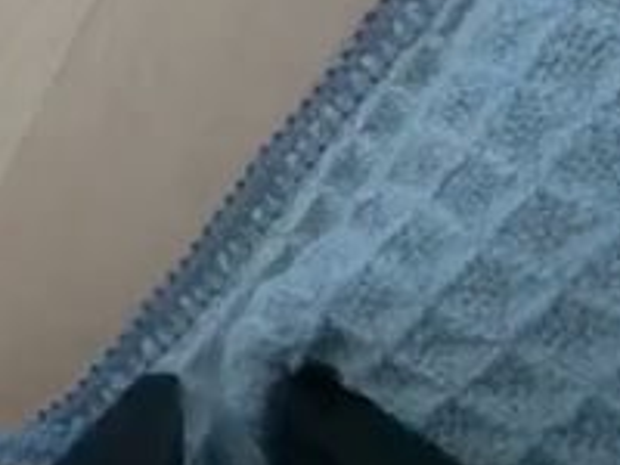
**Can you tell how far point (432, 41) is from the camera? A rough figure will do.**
11 centimetres, roughly.

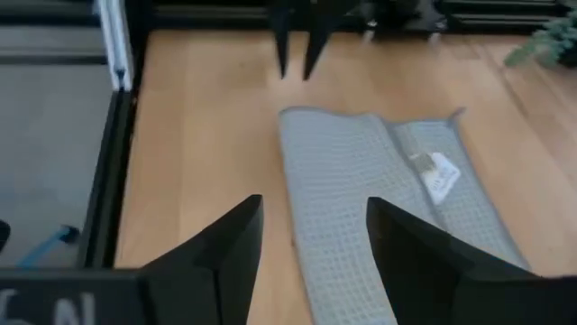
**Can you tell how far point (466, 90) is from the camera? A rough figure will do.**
39 centimetres, roughly.

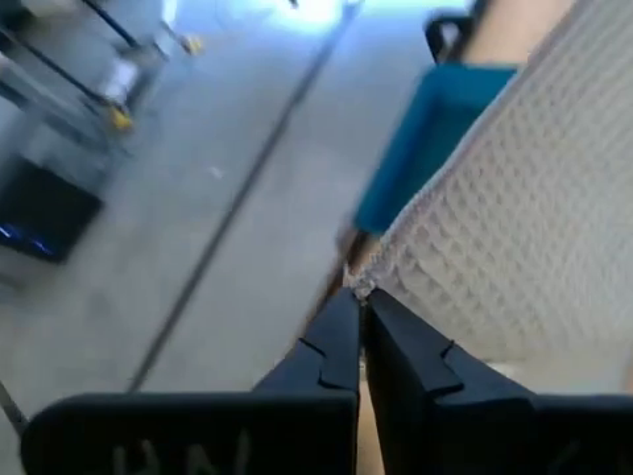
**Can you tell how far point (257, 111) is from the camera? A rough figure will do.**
227 centimetres, roughly.

